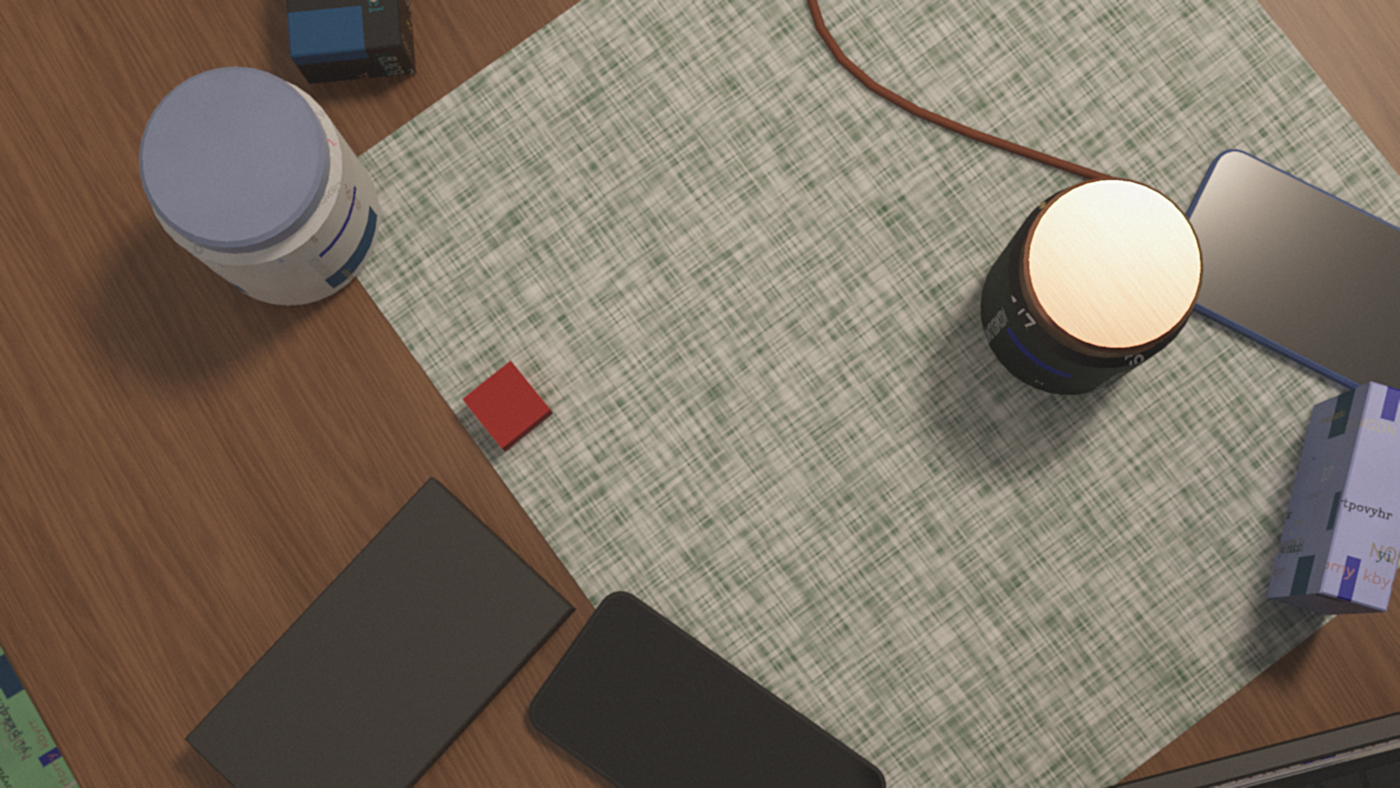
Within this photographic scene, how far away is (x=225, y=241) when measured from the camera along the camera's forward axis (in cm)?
69.7

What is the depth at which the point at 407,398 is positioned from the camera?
0.799 m

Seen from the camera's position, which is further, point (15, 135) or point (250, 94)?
point (15, 135)

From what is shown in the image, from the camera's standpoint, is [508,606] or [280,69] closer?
[508,606]

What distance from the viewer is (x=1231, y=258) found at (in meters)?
0.797

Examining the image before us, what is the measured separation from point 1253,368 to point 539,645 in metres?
0.331

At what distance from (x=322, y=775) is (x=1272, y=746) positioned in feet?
1.239

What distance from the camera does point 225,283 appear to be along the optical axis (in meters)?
0.807

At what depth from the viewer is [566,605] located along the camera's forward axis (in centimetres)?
76.0

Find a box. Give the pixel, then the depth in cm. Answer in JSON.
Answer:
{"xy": [1344, 507], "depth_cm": 71.9}

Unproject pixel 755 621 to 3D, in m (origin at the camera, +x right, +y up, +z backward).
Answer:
(0.024, -0.097, -0.784)

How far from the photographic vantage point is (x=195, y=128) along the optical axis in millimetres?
703

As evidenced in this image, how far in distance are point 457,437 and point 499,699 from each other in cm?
11.4

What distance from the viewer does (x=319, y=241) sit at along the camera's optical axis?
729 mm

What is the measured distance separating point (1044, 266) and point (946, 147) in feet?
0.423

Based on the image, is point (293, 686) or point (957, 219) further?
point (957, 219)

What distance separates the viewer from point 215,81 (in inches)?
27.79

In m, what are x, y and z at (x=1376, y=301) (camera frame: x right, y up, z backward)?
(0.293, 0.040, -0.794)
